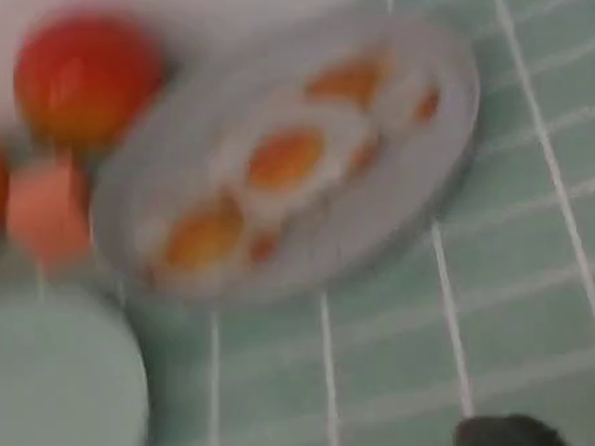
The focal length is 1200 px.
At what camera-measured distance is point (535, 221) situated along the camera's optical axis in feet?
1.541

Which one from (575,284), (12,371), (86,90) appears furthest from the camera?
(86,90)

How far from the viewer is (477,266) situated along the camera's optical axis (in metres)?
0.467

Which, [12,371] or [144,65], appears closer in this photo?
[12,371]

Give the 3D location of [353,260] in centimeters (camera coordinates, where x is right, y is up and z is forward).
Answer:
(2.2, -1.5, 48.4)

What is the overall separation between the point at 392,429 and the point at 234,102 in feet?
0.721

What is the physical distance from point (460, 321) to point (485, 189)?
0.065 metres

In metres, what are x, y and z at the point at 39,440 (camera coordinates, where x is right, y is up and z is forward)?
(-0.107, -0.091, 0.496)

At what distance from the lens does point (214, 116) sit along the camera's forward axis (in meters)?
0.597

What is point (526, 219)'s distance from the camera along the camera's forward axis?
47.3 centimetres

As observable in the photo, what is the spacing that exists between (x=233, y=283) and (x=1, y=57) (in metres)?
0.228

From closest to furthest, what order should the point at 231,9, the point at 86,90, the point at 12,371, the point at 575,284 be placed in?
the point at 575,284 → the point at 12,371 → the point at 86,90 → the point at 231,9

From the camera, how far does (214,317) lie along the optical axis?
508mm

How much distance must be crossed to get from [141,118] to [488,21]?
16.9cm

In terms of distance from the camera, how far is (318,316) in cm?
48.2

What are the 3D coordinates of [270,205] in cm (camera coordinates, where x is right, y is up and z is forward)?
(-1.2, 0.8, 52.9)

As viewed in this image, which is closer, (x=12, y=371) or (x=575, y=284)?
(x=575, y=284)

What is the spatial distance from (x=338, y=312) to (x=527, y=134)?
10.5 cm

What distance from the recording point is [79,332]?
521 mm

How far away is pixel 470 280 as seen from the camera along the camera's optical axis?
46.3 cm

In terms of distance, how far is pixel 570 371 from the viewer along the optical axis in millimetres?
419

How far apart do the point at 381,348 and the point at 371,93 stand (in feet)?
0.465
